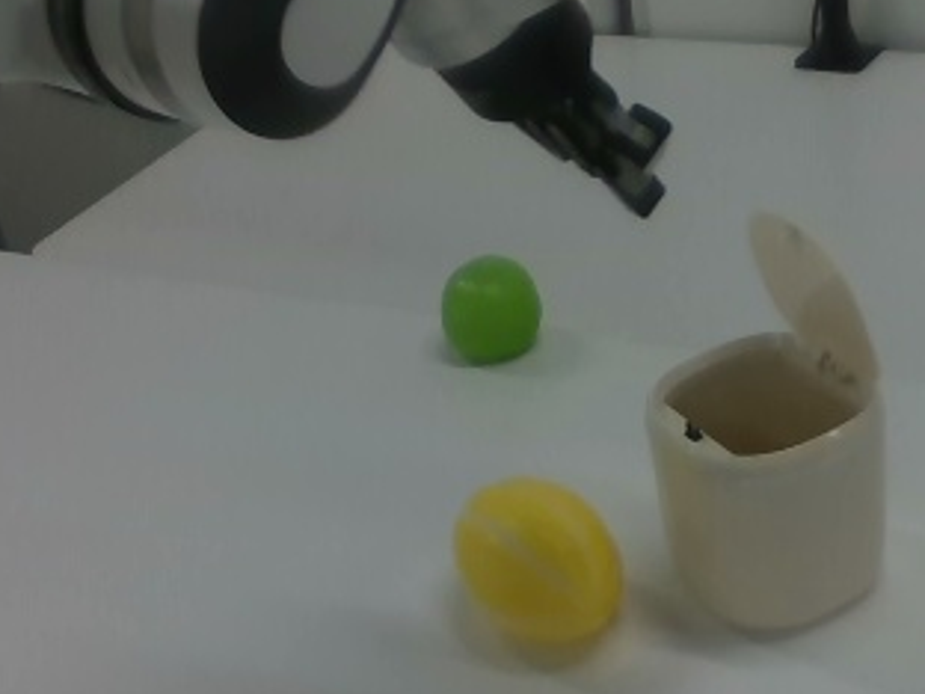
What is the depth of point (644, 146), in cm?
87.1
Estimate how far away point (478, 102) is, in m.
0.854
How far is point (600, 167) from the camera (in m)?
0.925
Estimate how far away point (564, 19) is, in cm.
84.0
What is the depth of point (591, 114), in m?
0.866
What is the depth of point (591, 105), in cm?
86.9
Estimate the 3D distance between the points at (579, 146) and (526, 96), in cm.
6.2
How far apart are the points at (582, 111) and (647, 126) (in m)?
0.033
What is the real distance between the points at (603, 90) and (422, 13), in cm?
11.4
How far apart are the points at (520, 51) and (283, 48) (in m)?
0.157
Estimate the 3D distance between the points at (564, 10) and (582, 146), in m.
0.085
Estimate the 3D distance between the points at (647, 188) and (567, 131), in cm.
7.9
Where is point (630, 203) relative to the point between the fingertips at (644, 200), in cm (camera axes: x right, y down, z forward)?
-0.8, 0.4, -1.7
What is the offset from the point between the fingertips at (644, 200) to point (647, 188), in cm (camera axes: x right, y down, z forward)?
0.1, -0.3, -2.2
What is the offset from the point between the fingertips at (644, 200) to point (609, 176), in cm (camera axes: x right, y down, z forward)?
-2.0, -0.6, -4.7
